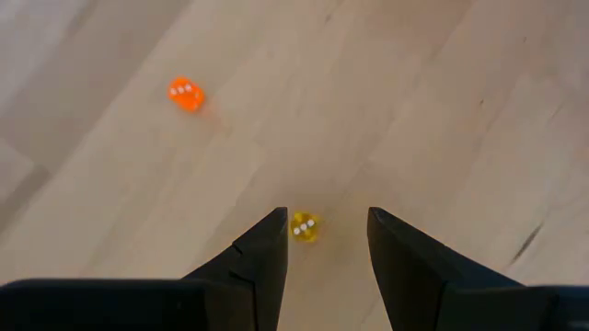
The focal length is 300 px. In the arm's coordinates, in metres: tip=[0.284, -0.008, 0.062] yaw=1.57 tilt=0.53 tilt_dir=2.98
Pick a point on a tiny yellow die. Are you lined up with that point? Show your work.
Tiny yellow die: pixel (306, 226)
Spot straight below the gripper: (308, 221)
Error right in the image ~ -0.001 m
Error up in the image ~ -0.003 m
Image right, in the arm's axes = (cos(yaw), sin(yaw)) = (cos(1.57), sin(1.57)) = (0.001, 1.000)
Image up, in the arm's axes = (-sin(yaw), cos(yaw)) = (-1.000, 0.001)
Move = error right * image right + error up * image up = -0.001 * (0.001, 1.000) + (-0.003) * (-1.000, 0.001) = (0.003, -0.001) m
Goal = tip + move = (0.284, -0.008) + (0.003, -0.001) = (0.287, -0.009) m
Distance to move = sqrt(0.003**2 + (-0.001)**2) = 0.003 m
Lined up (within 0.02 m)? 0.003 < 0.02, so yes
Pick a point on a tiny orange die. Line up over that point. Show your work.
Tiny orange die: pixel (185, 94)
Spot straight below the gripper: (308, 221)
Error right in the image ~ -0.066 m
Error up in the image ~ 0.066 m
Image right, in the arm's axes = (cos(yaw), sin(yaw)) = (cos(1.57), sin(1.57)) = (0.001, 1.000)
Image up, in the arm's axes = (-sin(yaw), cos(yaw)) = (-1.000, 0.001)
Move = error right * image right + error up * image up = -0.066 * (0.001, 1.000) + 0.066 * (-1.000, 0.001) = (-0.066, -0.066) m
Goal = tip + move = (0.284, -0.008) + (-0.066, -0.066) = (0.218, -0.074) m
Distance to move = sqrt((-0.066)**2 + (-0.066)**2) = 0.093 m
Already lined up (within 0.02 m)? 0.093 >= 0.02, so no
